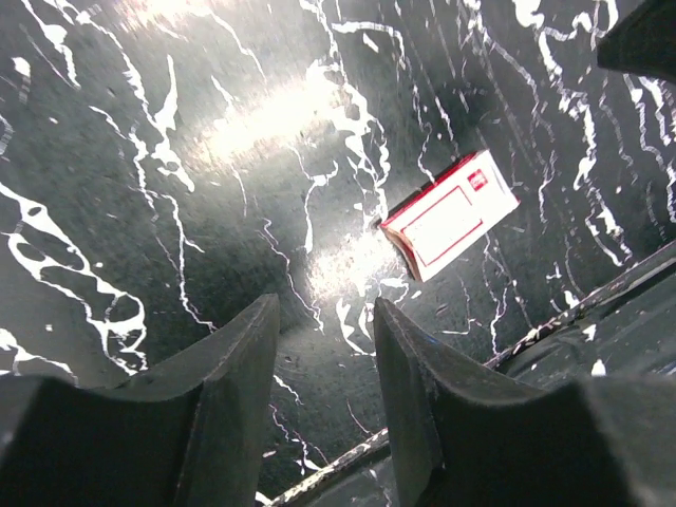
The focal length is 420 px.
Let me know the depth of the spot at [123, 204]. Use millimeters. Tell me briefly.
The depth of the spot at [123, 204] is 203 mm.
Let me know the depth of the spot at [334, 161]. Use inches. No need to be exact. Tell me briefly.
From the lens, the spot at [334, 161] is about 9 in away.
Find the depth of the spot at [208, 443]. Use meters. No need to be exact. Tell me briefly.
The estimated depth of the spot at [208, 443] from the camera is 0.07 m.
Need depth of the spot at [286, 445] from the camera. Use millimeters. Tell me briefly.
Looking through the camera, the spot at [286, 445] is about 236 mm away.
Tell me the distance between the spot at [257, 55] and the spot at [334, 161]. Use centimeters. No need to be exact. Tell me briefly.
The distance of the spot at [257, 55] from the spot at [334, 161] is about 7 cm.
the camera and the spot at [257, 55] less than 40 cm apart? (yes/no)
yes
